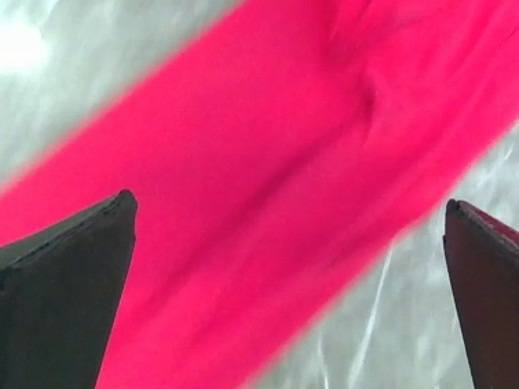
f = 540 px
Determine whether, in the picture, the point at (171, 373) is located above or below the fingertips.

Below

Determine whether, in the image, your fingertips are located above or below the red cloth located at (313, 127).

Below

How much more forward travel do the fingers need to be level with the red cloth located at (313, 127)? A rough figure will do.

Around 6in

